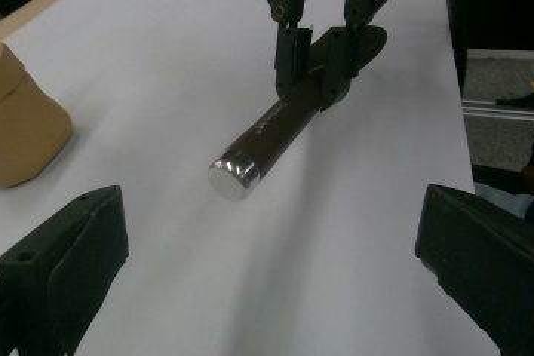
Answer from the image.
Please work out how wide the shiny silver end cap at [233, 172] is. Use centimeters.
1.8 cm.
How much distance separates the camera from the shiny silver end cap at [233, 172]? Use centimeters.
12.0 cm.
